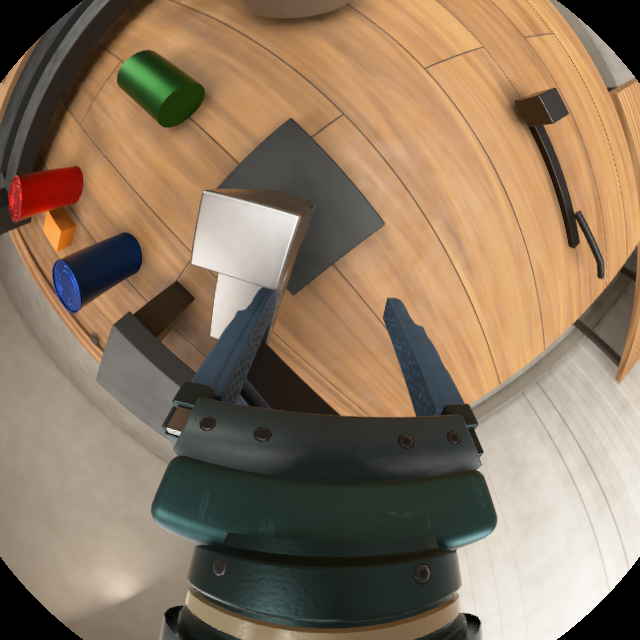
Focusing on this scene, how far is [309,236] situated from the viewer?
25.5cm

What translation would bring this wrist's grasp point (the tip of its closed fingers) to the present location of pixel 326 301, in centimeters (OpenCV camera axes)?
(0.1, -1.2, 14.9)

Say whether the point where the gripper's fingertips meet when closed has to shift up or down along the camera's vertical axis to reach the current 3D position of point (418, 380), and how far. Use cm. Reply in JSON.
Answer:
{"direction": "down", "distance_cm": 3.9}

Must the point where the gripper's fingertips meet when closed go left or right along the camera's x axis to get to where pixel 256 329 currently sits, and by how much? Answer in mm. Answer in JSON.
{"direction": "left", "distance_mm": 41}

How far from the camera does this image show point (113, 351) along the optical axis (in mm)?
184

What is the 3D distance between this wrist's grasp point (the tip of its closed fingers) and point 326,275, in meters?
0.138

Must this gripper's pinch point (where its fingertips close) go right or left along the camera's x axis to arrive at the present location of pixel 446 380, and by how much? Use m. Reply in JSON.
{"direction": "right", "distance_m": 0.046}

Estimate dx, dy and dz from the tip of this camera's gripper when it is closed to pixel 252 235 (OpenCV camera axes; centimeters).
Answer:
(-3.8, -2.7, -6.5)

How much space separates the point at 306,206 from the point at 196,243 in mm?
77

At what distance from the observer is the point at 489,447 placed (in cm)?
129.0

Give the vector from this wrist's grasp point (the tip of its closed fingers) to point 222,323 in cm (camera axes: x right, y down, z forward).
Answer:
(-8.5, 1.5, 1.2)

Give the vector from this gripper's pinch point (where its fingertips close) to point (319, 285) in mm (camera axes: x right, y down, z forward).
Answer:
(-8, -32, 138)

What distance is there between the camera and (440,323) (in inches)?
12.93

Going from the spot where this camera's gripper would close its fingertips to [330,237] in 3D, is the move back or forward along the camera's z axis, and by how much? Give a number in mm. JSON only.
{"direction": "forward", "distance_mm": 88}

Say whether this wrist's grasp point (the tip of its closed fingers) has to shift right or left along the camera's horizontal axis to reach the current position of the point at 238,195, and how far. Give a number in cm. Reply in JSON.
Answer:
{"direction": "left", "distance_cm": 4.6}

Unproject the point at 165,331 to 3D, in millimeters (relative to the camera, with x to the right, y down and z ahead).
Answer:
(-206, 15, 274)

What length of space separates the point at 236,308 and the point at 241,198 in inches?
3.73

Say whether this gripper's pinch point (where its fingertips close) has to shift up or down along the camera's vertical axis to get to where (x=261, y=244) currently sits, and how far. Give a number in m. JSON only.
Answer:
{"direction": "up", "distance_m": 0.023}

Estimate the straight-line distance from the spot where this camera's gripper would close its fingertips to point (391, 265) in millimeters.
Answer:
157
